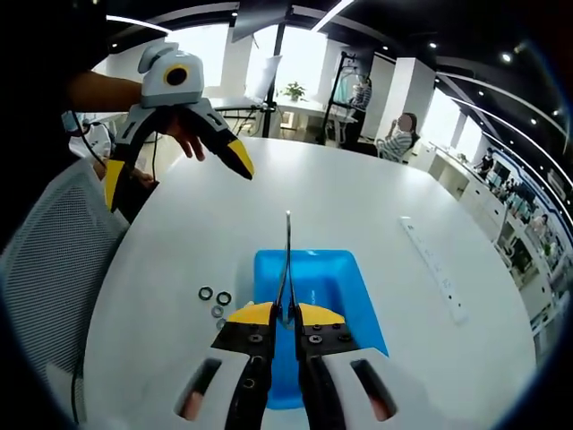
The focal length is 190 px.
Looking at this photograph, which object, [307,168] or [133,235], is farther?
[307,168]

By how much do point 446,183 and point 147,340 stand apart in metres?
3.630

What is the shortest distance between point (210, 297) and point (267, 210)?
196 mm

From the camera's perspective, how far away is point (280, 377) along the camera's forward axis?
0.473 ft

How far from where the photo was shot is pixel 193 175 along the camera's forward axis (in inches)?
16.17

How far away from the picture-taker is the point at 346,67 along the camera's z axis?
4.444 feet

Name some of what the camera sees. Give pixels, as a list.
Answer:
- tweezers [287,261]

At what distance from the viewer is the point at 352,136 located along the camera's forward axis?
2.234 m

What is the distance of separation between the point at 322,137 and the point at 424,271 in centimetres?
204.1

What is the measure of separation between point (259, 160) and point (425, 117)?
15.349ft

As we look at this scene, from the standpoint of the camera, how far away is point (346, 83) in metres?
1.429

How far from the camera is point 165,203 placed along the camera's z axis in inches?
12.43

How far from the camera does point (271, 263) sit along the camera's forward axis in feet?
0.716

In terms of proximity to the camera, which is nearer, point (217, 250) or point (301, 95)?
point (217, 250)

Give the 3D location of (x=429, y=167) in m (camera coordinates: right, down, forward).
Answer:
(2.245, -0.825, 2.298)

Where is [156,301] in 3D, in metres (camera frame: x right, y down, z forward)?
(-0.164, 0.103, 0.178)

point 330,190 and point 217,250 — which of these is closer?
point 217,250

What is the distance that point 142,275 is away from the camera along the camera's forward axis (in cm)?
19.8
